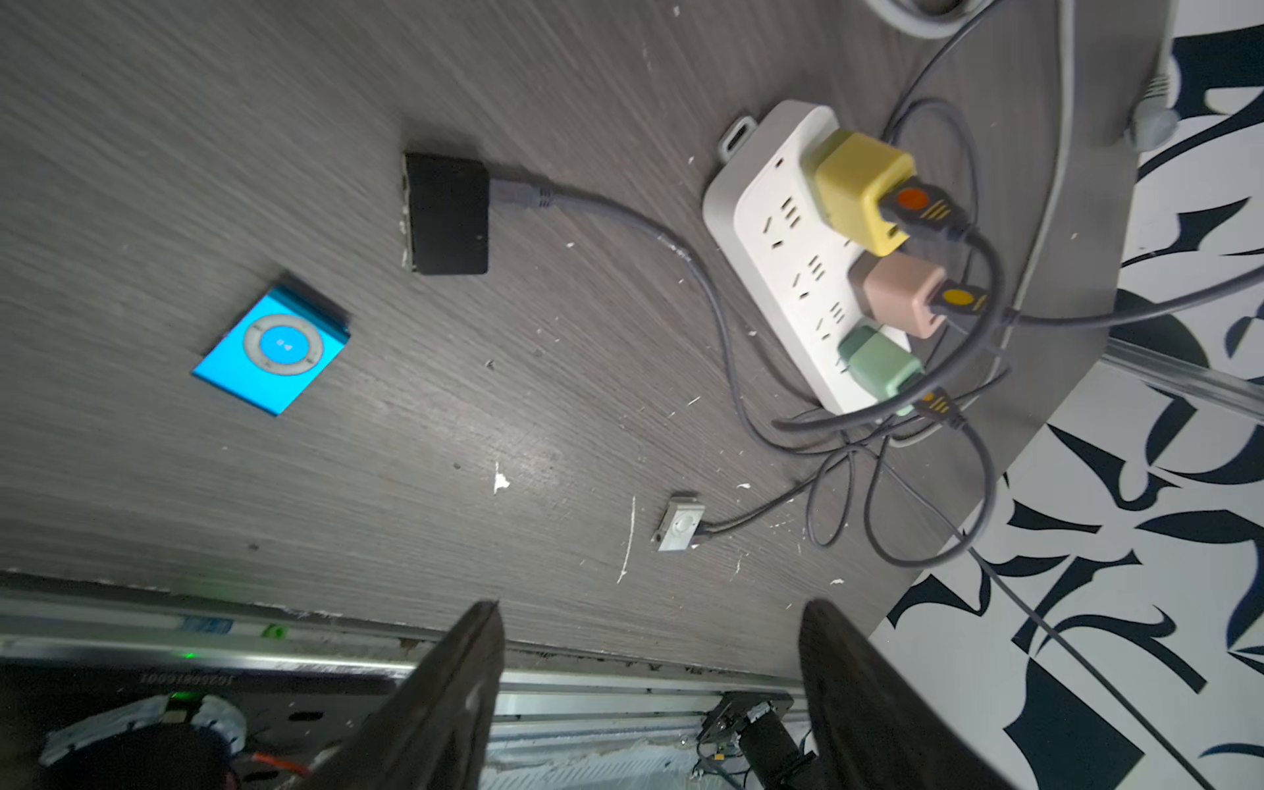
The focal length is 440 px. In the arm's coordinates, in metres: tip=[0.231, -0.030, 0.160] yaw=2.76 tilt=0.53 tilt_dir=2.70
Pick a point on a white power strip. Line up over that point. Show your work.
White power strip: pixel (792, 259)
Spot straight below the gripper: (484, 357)
Gap right in the image ≈ 0.162 m
Gap up in the image ≈ 0.028 m
Image right, in the arm's axes = (cos(yaw), sin(yaw)) = (cos(2.76), sin(2.76)) = (-0.928, 0.372)
Image up, in the arm's axes = (-sin(yaw), cos(yaw)) = (-0.372, -0.928)
Move = gap right × image right + gap up × image up = 0.162 × (-0.928, 0.372) + 0.028 × (-0.372, -0.928) = (-0.161, 0.034) m
Goal = tip + move = (0.231, -0.030) + (-0.161, 0.034) = (0.070, 0.004) m
Distance to move = √((-0.161)² + 0.034²) = 0.165 m
Lined up before moving (within 0.02 m)? 0.165 ≥ 0.02, so no
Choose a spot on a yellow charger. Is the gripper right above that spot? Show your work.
Yellow charger: pixel (866, 166)
Spot straight below the gripper: (484, 357)
Gap right in the image ≈ 0.153 m
Gap up in the image ≈ 0.074 m
Image right, in the arm's axes = (cos(yaw), sin(yaw)) = (cos(2.76), sin(2.76)) = (-0.928, 0.372)
Image up, in the arm's axes = (-sin(yaw), cos(yaw)) = (-0.372, -0.928)
Move = gap right × image right + gap up × image up = 0.153 × (-0.928, 0.372) + 0.074 × (-0.372, -0.928) = (-0.170, -0.012) m
Goal = tip + move = (0.231, -0.030) + (-0.170, -0.012) = (0.061, -0.042) m
Distance to move = √((-0.170)² + (-0.012)²) = 0.170 m
Lined up (within 0.02 m)? 0.170 ≥ 0.02, so no
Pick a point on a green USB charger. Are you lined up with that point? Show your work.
Green USB charger: pixel (884, 368)
Spot straight below the gripper: (484, 357)
Gap right in the image ≈ 0.219 m
Gap up in the image ≈ -0.035 m
Image right, in the arm's axes = (cos(yaw), sin(yaw)) = (cos(2.76), sin(2.76)) = (-0.928, 0.372)
Image up, in the arm's axes = (-sin(yaw), cos(yaw)) = (-0.372, -0.928)
Move = gap right × image right + gap up × image up = 0.219 × (-0.928, 0.372) + (-0.035) × (-0.372, -0.928) = (-0.190, 0.114) m
Goal = tip + move = (0.231, -0.030) + (-0.190, 0.114) = (0.041, 0.084) m
Distance to move = √((-0.190)² + 0.114²) = 0.222 m
Lined up (within 0.02 m)? 0.222 ≥ 0.02, so no
